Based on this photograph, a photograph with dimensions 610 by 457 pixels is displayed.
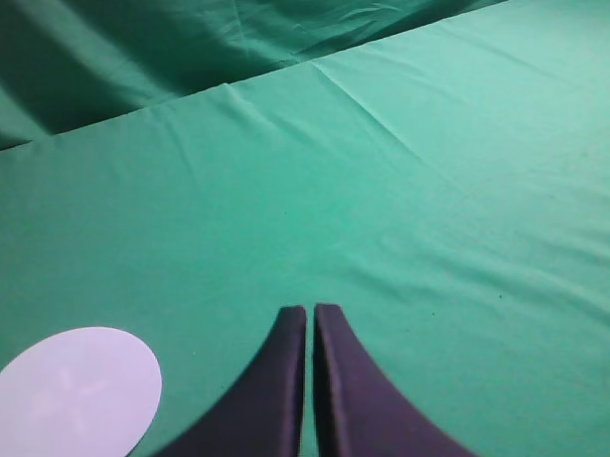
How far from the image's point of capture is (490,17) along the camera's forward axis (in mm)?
772

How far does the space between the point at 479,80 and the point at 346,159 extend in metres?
0.23

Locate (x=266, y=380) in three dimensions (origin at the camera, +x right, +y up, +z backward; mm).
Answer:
(-6, -26, -84)

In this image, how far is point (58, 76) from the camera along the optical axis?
619 mm

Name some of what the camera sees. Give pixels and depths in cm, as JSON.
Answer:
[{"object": "white round plate", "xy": [73, 397], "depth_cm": 34.4}]

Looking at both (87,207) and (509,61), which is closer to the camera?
(87,207)

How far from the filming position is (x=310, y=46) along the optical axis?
758mm

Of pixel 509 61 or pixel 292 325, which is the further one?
pixel 509 61

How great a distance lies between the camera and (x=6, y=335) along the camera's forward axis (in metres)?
0.40

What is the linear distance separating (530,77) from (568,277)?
0.34 meters

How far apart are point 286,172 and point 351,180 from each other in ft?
0.24

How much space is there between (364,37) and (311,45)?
0.09 metres

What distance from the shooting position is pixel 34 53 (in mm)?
590

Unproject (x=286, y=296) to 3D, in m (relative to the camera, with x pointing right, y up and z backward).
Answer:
(-0.015, -0.055, -0.398)

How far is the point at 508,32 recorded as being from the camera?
72.2 centimetres

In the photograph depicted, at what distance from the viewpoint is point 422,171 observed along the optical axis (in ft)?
1.64

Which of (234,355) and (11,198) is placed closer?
(234,355)

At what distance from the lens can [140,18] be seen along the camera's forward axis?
2.030ft
